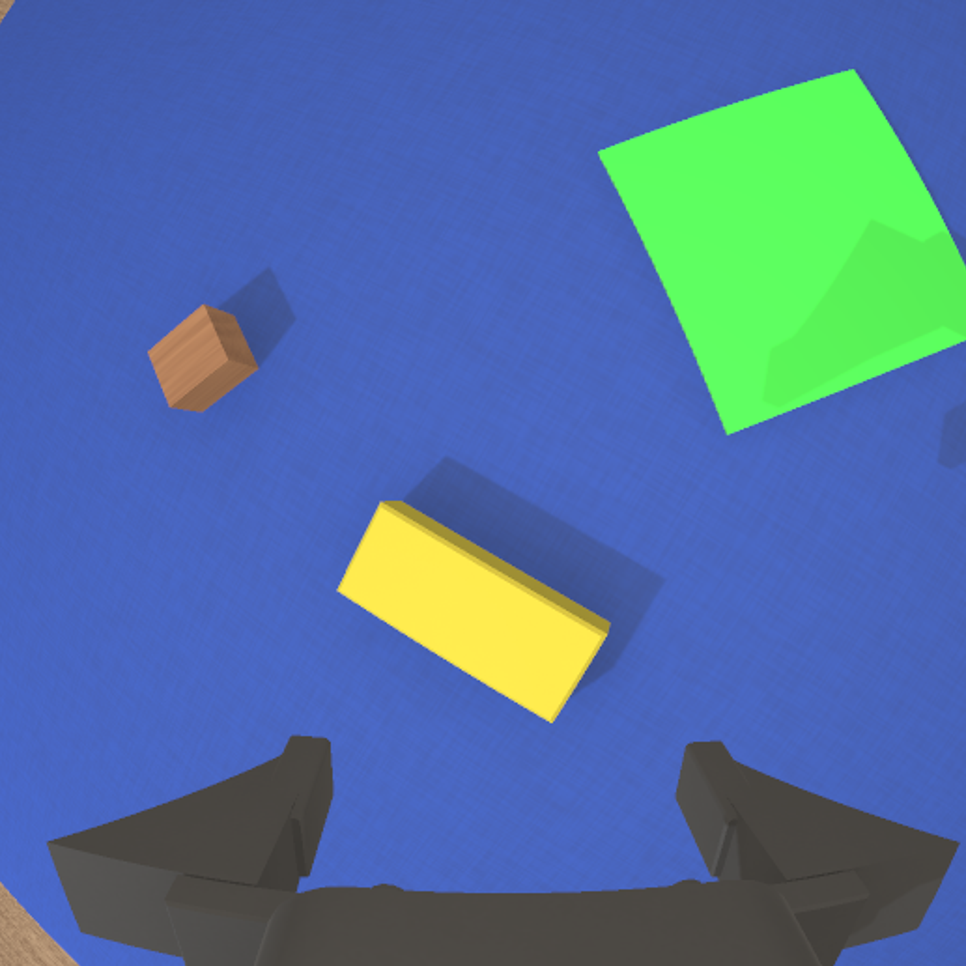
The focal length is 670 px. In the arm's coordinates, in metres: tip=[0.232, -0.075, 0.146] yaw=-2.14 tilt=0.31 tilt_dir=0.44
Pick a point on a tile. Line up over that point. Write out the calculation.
Tile: pixel (795, 245)
Where the gripper would land: (560, 667)
Offset right in the image ~ 0.069 m
Offset up in the image ~ 0.131 m
Image right, in the arm's axes = (cos(yaw), sin(yaw)) = (cos(-2.14), sin(-2.14)) = (-0.539, -0.842)
Image up, in the arm's axes = (-sin(yaw), cos(yaw)) = (0.842, -0.539)
Move = offset right * image right + offset up * image up = 0.069 * (-0.539, -0.842) + 0.131 * (0.842, -0.539) = (0.073, -0.129) m
New position = tip + move = (0.232, -0.075) + (0.073, -0.129) = (0.305, -0.204) m
Distance to move = sqrt(0.073**2 + (-0.129)**2) = 0.148 m
Lined up before the move (within 0.02 m)? 0.148 >= 0.02, so no
